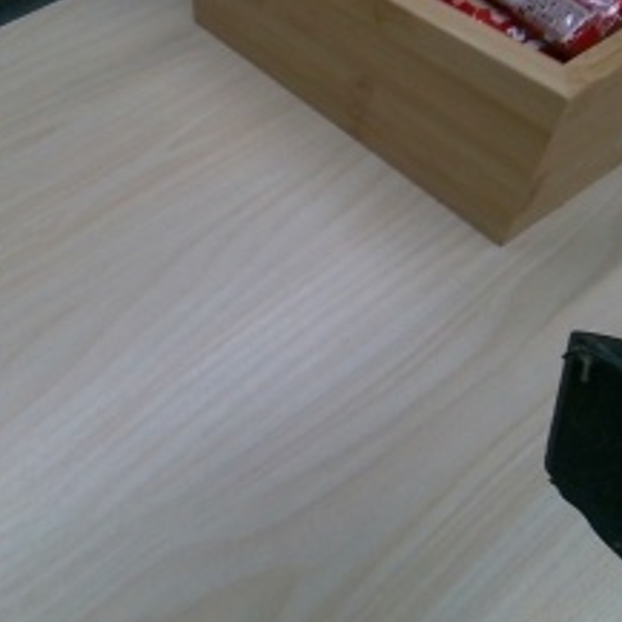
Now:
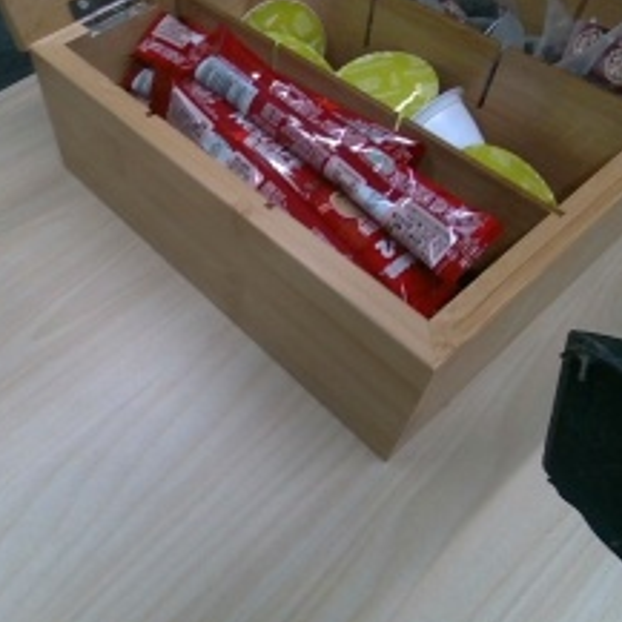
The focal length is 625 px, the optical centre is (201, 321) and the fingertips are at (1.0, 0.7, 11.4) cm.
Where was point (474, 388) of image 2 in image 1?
[588, 193]
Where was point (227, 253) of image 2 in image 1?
[362, 51]
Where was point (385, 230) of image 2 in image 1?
[517, 17]
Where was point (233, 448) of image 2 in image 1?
[353, 234]
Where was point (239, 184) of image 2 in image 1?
out of view
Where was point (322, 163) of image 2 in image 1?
out of view
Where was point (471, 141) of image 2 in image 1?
out of view
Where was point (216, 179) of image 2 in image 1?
out of view
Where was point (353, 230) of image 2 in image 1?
[487, 18]
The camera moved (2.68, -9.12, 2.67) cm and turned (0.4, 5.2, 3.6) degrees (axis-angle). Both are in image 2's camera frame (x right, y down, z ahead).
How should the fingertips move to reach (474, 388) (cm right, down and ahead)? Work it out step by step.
Same point in image 1: (588, 193)
Lens distortion: small
With the camera's turn undone = (588, 193) rotated by (-0.4, -5.2, -3.6) degrees = (505, 183)
Parallax in y = 183 - 388 = -205 px
Pixels from centre = 183 - 321 = -138 px
Depth = (focal length · move down - pixels from centre · move ahead) / parallax = (625 · (-9.12) - (-138) · 2.67) / (-205) = (-5700 - (-368.46)) / (-205) = -5331.54 / (-205) = 26.0 cm
Right of the camera = (x - centre x) · depth / focal length = (474 - 201) · 26.0 / 625 = 11.4 cm
Down from the camera = (y - centre y) · depth / focal length = (388 - 321) · 26.0 / 625 = 2.8 cm
From the fingertips = (right, down, depth) - fingertips = (11.4, 2.8, 26.0) - (1.0, 0.7, 11.4) = (10.4, 2.1, 14.6) cm
Would the fingertips close on that exact spot? no
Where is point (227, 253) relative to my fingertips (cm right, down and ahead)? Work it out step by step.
Same point in image 1: (362, 51)
Lens distortion: small
With the camera's turn undone = (362, 51) rotated by (-0.4, -5.2, -3.6) degrees = (286, 53)
Parallax in y = 53 - 253 = -200 px
Pixels from centre = 53 - 321 = -268 px
Depth = (focal length · move down - pixels from centre · move ahead) / parallax = (625 · (-9.12) - (-268) · 2.67) / (-200) = (-5700 - (-715.56)) / (-200) = -4984.44 / (-200) = 24.9 cm
Right of the camera = (x - centre x) · depth / focal length = (227 - 201) · 24.9 / 625 = 1.0 cm
Down from the camera = (y - centre y) · depth / focal length = (253 - 321) · 24.9 / 625 = -2.7 cm
From the fingertips = (right, down, depth) - fingertips = (1.0, -2.7, 24.9) - (1.0, 0.7, 11.4) = (0.0, -3.4, 13.5) cm
Would the fingertips close on that exact spot? no
